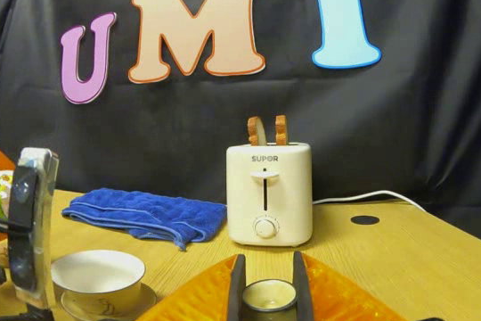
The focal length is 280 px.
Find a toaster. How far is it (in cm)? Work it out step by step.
Location: (270, 193)
Edge pixels: (225, 184), (311, 181)
Size in the image = sqrt((311 - 225)^2 + (184 - 181)^2) = 86 px
Physical size ≈ 13.3 cm
Distance = focal length * physical size / size in the image = 280 * 13.3 / 86 = 43.3 cm
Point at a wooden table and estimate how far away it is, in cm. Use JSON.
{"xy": [459, 287], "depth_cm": 22.2}
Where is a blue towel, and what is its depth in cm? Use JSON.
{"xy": [147, 217], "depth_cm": 46.8}
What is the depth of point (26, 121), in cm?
85.2
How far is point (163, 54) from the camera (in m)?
0.764
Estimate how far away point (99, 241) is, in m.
0.390
